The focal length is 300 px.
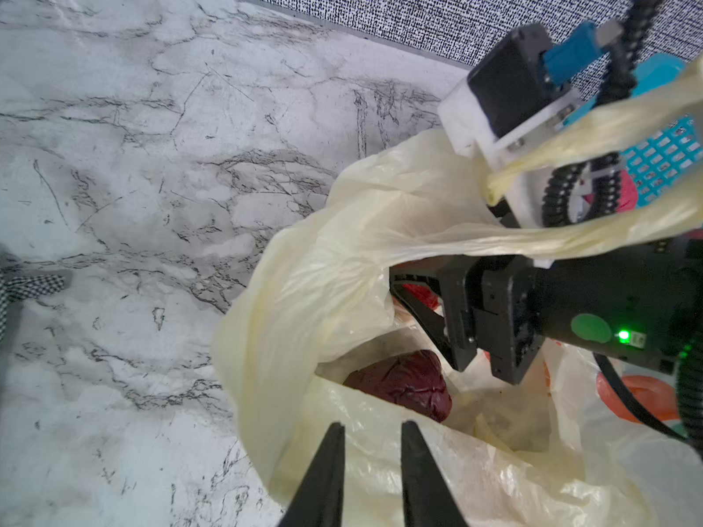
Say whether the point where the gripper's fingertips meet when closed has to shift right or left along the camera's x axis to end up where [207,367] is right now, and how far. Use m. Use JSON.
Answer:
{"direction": "left", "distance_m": 0.107}

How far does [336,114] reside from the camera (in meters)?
0.31

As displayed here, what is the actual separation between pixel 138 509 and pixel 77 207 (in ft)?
0.66

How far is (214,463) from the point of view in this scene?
0.644 ft

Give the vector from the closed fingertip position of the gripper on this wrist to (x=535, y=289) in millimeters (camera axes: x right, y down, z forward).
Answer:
(81, -40, 40)

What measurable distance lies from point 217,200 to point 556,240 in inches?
9.61

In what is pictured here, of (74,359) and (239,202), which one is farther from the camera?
(239,202)

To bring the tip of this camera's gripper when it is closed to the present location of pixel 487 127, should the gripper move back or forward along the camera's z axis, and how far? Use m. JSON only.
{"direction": "forward", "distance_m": 0.024}

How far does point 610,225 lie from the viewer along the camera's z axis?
0.320 ft

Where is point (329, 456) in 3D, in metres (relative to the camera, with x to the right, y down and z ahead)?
(-0.005, 0.047, 0.076)

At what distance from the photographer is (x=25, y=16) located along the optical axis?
0.28 metres

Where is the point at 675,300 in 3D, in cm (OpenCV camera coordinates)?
(11.4, 1.2, 9.7)

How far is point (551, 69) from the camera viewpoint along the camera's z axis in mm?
104

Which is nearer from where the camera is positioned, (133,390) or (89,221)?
(133,390)

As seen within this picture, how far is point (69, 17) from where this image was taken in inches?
11.38

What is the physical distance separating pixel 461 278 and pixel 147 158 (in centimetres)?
26.7

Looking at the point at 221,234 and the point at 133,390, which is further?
the point at 221,234

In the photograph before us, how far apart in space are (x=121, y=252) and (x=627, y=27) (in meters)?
0.30

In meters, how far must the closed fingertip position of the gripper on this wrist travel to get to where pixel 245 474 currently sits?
0.15

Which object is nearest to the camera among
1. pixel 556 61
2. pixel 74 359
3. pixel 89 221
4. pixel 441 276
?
pixel 556 61

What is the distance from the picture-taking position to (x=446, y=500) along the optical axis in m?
0.06

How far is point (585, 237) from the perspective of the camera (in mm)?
102

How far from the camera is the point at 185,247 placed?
23.9cm

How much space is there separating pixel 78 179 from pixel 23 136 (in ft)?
0.17

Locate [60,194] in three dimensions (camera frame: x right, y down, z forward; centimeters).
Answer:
(-21.8, -4.9, 23.6)

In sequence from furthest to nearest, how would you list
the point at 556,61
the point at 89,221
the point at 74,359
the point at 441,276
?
the point at 89,221 → the point at 74,359 → the point at 441,276 → the point at 556,61

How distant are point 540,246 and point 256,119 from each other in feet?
0.89
